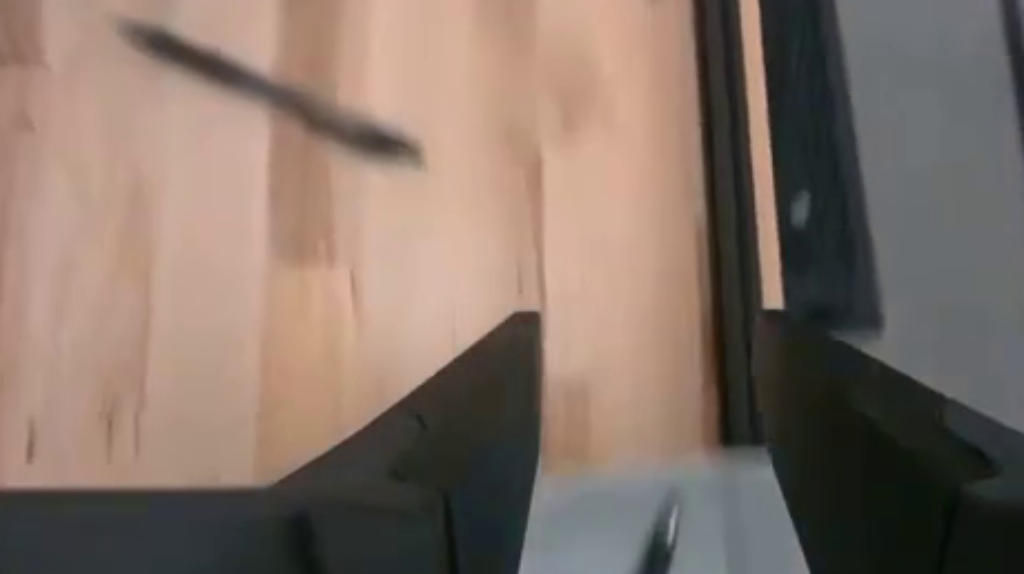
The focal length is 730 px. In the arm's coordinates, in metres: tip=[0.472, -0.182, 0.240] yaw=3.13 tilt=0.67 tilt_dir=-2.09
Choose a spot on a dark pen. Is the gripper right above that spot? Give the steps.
Dark pen: at (648, 555)
Spot straight below the gripper: (407, 355)
Offset right in the image ≈ 0.120 m
Offset up in the image ≈ -0.095 m
Image right, in the arm's axes = (cos(yaw), sin(yaw)) = (cos(3.13), sin(3.13)) = (-1.000, 0.012)
Image up, in the arm's axes = (-sin(yaw), cos(yaw)) = (-0.012, -1.000)
Move = offset right · image right + offset up · image up = 0.120 · (-1.000, 0.012) + (-0.095) · (-0.012, -1.000) = (-0.119, 0.096) m
New position = tip + move = (0.472, -0.182) + (-0.119, 0.096) = (0.353, -0.086) m
Length of the move = √((-0.119)² + 0.096²) = 0.153 m
Lined up (within 0.02 m)? 0.153 ≥ 0.02, so no
